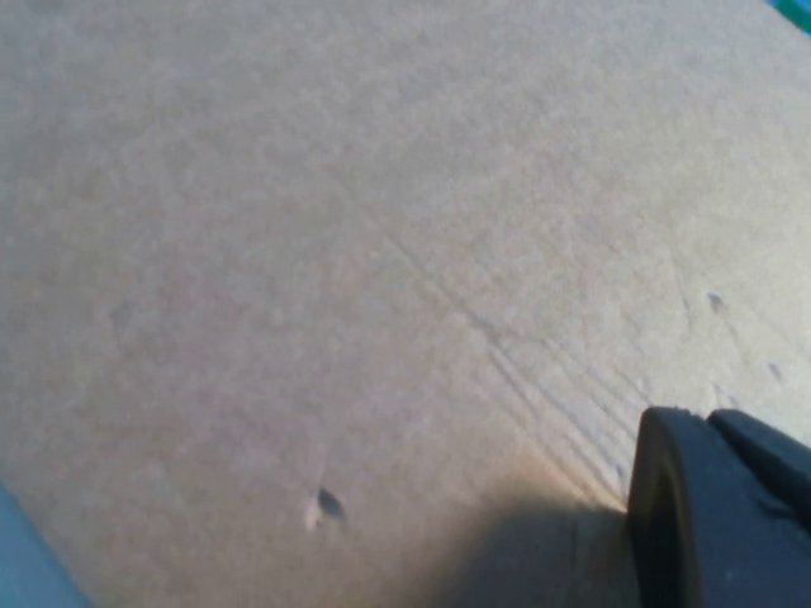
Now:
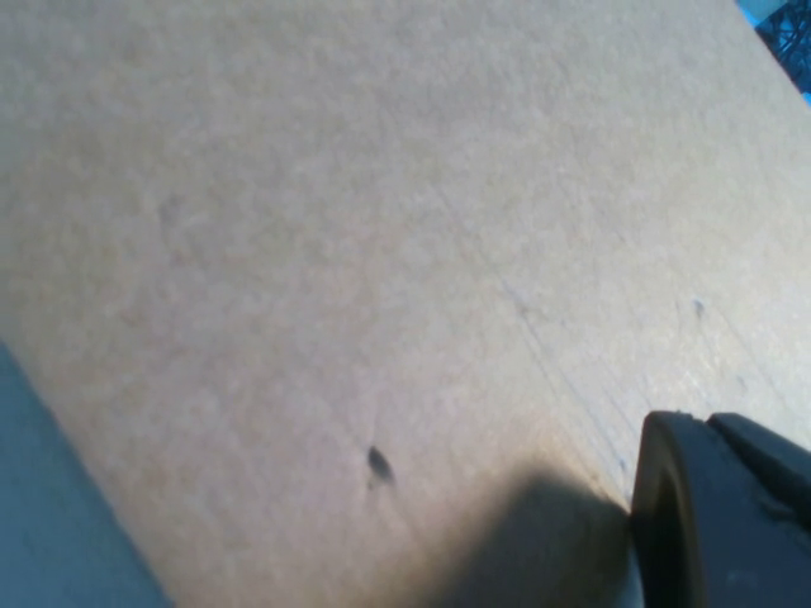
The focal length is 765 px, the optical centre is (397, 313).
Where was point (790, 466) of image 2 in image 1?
on the gripper
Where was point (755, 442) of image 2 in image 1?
on the gripper
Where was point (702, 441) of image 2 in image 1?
on the gripper
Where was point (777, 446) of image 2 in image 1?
on the gripper
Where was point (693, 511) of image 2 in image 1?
on the gripper
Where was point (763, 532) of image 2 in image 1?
on the gripper
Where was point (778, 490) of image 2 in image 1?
on the gripper
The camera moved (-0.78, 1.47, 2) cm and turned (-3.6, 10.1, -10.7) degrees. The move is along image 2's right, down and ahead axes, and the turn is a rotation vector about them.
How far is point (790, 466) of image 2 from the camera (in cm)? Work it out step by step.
Same point in image 1: it moves with the camera, so can't triangulate
Depth ≈ 9.5 cm
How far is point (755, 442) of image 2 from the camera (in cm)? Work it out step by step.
Same point in image 1: it moves with the camera, so can't triangulate
Depth ≈ 10.3 cm
